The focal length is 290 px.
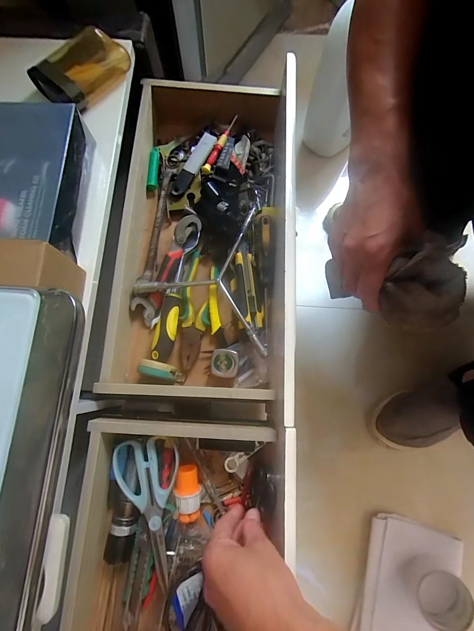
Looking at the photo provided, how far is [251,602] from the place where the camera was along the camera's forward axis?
23.3 centimetres

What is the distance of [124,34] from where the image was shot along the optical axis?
0.433m

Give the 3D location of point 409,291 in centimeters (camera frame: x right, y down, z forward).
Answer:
(18.1, -2.4, 30.2)

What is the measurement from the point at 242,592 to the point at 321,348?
0.452 metres

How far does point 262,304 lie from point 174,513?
1.034 feet

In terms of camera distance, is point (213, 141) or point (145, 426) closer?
point (145, 426)

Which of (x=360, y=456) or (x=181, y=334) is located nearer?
(x=181, y=334)

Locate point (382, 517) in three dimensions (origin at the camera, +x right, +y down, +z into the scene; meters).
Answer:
(0.263, 0.367, 0.518)

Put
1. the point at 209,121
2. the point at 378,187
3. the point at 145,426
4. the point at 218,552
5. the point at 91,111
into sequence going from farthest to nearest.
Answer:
1. the point at 209,121
2. the point at 91,111
3. the point at 145,426
4. the point at 378,187
5. the point at 218,552

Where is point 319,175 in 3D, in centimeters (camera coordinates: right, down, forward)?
(20.5, -35.1, 72.3)

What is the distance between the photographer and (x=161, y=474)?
1.293ft

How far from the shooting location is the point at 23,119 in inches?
13.84

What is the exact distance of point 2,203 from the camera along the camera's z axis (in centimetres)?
31.6

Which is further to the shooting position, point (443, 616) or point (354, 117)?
point (443, 616)

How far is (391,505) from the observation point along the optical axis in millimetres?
544

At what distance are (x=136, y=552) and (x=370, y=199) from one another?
1.710ft

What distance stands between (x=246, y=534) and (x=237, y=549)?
0.042 meters

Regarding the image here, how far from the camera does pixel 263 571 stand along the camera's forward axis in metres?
0.252

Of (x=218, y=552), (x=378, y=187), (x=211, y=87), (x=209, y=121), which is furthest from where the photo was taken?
(x=209, y=121)

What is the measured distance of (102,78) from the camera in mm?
408

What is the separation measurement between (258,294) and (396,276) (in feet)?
0.647

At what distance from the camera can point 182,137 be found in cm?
54.4

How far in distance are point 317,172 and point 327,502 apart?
73.4cm
